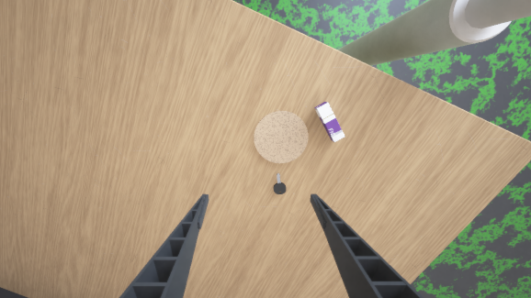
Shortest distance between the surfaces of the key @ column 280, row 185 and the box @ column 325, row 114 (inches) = 4.5
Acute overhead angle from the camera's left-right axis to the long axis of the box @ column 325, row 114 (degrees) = 60
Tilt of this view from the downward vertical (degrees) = 17
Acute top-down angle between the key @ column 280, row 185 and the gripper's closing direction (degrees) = 63
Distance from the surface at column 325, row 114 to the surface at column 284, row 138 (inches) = 3.3
